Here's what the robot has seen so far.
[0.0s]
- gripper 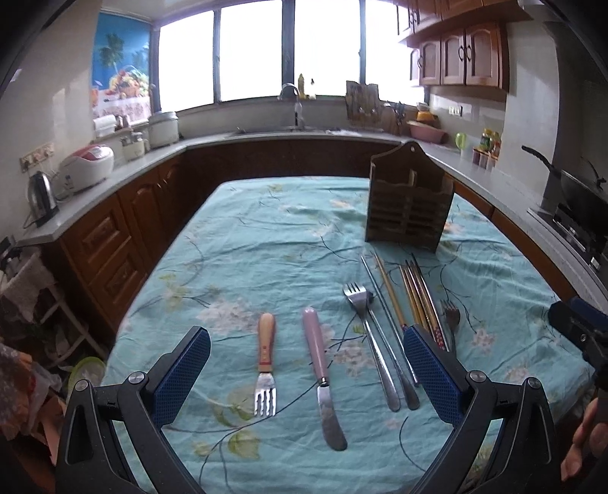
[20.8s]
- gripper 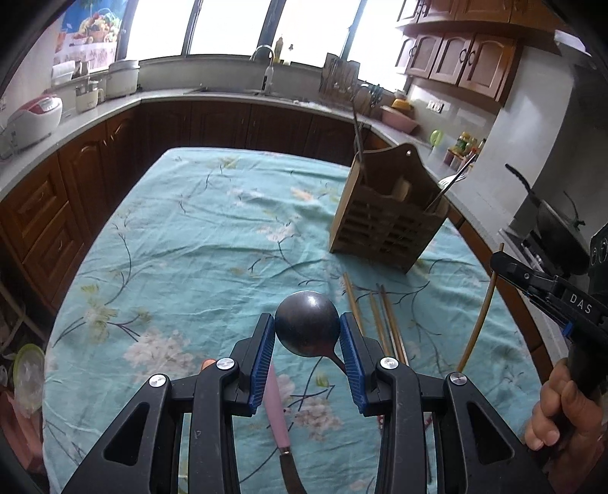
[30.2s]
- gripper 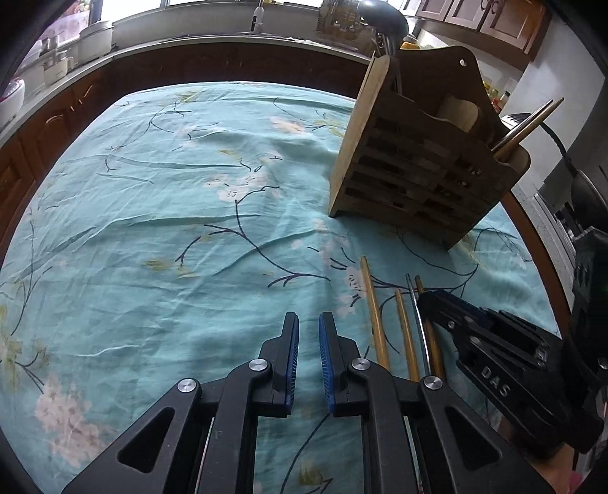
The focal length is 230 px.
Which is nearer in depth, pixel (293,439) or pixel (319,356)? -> Pixel (293,439)
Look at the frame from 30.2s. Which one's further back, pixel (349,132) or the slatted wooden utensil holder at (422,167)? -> Pixel (349,132)
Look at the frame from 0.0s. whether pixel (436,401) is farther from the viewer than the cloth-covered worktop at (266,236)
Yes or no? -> No
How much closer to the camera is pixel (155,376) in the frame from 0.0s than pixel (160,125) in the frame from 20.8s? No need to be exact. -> 96 cm
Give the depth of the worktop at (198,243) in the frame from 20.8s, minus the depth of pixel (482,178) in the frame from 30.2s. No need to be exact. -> 16 cm
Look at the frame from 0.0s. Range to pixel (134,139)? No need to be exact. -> 113 cm
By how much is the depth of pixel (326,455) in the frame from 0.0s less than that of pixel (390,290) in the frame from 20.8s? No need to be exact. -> 17 cm
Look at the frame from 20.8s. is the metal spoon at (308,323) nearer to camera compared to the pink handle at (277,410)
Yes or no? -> Yes
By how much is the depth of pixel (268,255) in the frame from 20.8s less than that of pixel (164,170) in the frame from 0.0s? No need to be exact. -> 80 cm
